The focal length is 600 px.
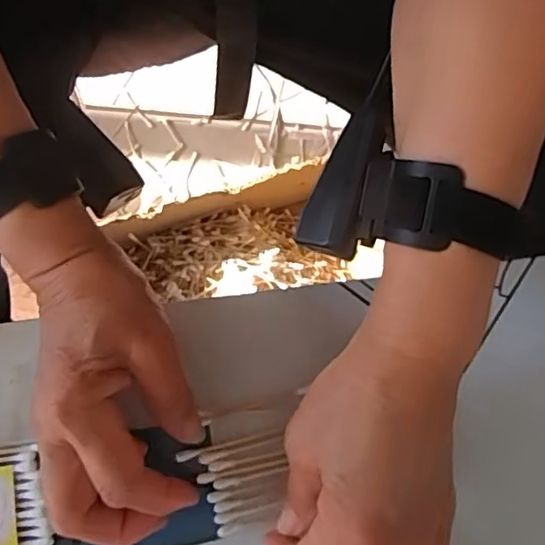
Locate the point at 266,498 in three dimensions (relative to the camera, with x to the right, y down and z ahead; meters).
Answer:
(-0.004, 0.114, 0.315)

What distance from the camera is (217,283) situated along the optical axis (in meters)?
0.717

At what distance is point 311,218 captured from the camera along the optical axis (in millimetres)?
294

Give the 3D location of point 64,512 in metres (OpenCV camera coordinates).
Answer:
(-0.091, 0.104, 0.260)

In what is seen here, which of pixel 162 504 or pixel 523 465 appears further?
pixel 523 465

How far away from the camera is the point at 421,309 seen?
25.1 centimetres

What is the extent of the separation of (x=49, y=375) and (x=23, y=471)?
8.4cm

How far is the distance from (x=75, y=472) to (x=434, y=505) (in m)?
0.155

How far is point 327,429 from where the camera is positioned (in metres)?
0.260

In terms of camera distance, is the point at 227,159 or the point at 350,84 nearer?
the point at 350,84

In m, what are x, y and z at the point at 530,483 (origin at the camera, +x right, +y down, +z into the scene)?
(0.139, 0.114, 0.349)

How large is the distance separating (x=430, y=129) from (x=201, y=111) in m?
0.678

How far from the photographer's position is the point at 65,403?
0.797 ft

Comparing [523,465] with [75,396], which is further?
[523,465]

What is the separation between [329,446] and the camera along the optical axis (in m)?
0.258

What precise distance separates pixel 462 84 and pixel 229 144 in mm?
625

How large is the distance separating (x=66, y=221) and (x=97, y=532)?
0.139m

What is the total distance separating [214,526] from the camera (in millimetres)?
313

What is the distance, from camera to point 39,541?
301 mm

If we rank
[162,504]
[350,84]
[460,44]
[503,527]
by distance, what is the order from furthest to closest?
1. [350,84]
2. [503,527]
3. [162,504]
4. [460,44]

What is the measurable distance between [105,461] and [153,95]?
0.693 m

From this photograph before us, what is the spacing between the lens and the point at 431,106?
24.9cm

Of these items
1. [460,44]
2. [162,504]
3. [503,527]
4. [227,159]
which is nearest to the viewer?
[460,44]
